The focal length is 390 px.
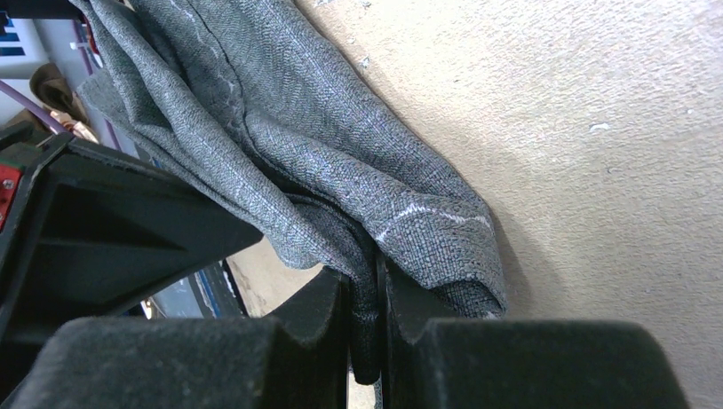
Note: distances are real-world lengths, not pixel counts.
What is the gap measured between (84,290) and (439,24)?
154 mm

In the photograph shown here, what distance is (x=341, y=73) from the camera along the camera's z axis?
13.9cm

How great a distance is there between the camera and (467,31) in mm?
106

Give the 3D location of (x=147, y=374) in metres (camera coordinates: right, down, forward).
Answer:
(-0.017, 0.014, 0.031)

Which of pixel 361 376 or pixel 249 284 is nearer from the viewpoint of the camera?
pixel 361 376

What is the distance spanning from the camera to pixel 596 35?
84 millimetres

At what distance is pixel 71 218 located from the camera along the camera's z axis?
0.432 feet

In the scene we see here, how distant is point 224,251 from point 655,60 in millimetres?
158

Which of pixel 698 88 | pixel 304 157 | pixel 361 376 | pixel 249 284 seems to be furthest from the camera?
pixel 249 284

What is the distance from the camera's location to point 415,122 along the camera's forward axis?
0.425 feet

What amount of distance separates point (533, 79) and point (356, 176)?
0.057 m

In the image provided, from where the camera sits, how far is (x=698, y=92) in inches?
2.90

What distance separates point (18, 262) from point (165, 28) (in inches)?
4.88

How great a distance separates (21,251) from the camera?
12.0cm

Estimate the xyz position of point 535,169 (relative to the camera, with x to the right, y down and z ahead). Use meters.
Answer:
(0.047, -0.009, 0.103)

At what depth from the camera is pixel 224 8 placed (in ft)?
0.550

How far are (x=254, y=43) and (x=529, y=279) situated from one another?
0.138m

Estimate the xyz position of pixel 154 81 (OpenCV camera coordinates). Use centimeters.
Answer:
(-8.6, -5.2, 16.3)

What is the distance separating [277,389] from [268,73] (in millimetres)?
147

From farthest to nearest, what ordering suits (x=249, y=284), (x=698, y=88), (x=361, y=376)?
(x=249, y=284), (x=361, y=376), (x=698, y=88)

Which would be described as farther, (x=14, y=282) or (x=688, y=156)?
(x=14, y=282)

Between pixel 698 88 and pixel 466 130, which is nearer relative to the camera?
pixel 698 88

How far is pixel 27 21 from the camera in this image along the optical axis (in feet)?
2.045
